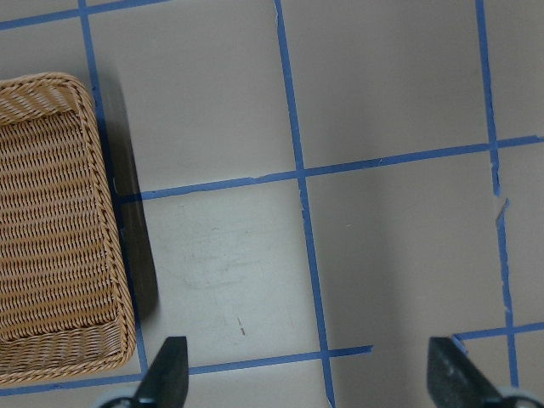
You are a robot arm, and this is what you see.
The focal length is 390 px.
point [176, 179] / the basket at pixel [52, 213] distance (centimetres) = 16.1
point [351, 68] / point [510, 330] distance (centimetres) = 39.1
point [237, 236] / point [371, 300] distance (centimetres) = 19.1
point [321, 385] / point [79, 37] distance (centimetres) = 54.2
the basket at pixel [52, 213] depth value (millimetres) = 495
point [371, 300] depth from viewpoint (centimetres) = 50.7
